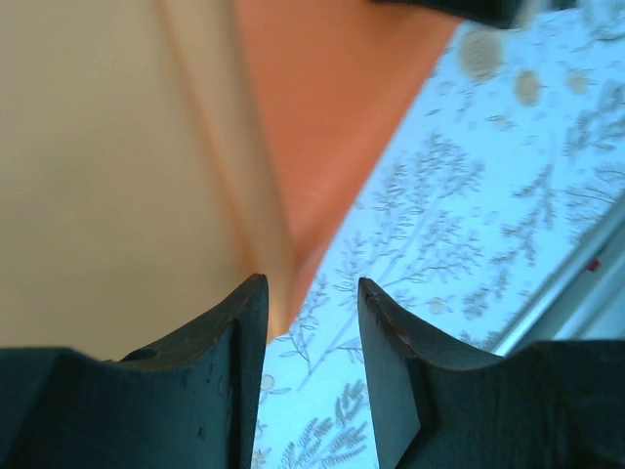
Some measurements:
> How far is point (144, 305) from me, looking through this camera?
approximately 7.3 inches
> point (185, 454) or point (609, 101) nearer to camera
point (185, 454)
> Point (80, 414) vs point (217, 179), which is nearer the lens?
point (80, 414)
> Is the gap between the camera and point (417, 61) smaller than 20 inches? (yes/no)
yes
> Give me the depth of point (542, 165).
approximately 9.4 inches
